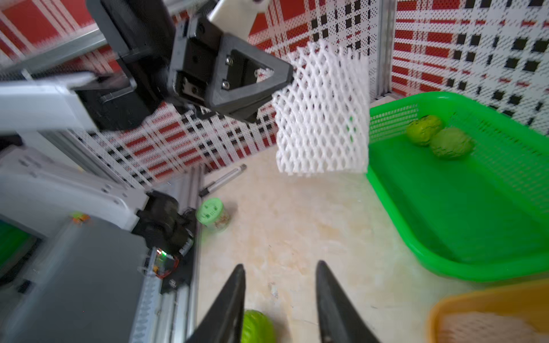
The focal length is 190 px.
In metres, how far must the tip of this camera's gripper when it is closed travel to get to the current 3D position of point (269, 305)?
0.304

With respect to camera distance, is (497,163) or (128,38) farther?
(497,163)

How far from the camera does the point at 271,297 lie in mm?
349

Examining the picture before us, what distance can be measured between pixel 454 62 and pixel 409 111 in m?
0.170

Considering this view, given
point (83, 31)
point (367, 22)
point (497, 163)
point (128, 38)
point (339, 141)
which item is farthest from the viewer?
point (367, 22)

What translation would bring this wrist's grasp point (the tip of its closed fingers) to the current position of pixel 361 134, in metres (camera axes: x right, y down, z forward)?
(0.067, -0.075, 0.056)

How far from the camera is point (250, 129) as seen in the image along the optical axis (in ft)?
2.311

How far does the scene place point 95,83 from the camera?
238mm

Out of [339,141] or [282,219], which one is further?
[282,219]

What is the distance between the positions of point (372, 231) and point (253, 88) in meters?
0.347

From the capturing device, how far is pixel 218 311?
6.7 cm

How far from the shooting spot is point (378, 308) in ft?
0.970

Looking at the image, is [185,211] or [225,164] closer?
[185,211]

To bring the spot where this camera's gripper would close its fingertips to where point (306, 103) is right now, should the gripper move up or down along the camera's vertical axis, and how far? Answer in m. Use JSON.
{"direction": "up", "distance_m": 0.098}

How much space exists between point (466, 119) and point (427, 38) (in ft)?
0.890

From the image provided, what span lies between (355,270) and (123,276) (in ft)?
1.760

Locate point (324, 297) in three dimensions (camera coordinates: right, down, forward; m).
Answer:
(0.021, 0.052, 0.084)

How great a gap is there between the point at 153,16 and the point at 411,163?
53.5cm

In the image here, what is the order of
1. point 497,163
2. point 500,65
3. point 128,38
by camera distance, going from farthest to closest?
point 500,65, point 497,163, point 128,38

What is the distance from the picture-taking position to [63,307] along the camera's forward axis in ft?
1.502

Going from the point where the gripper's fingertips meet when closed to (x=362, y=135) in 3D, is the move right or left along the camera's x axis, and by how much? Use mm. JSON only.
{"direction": "right", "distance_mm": 67}

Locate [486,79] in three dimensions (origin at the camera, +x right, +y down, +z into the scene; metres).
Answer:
(0.490, -0.194, 0.447)

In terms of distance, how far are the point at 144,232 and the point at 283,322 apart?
303mm

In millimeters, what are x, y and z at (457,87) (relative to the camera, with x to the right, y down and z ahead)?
(482, -201, 511)

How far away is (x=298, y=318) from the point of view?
0.316m

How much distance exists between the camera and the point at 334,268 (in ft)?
1.158

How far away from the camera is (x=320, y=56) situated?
14.2 centimetres
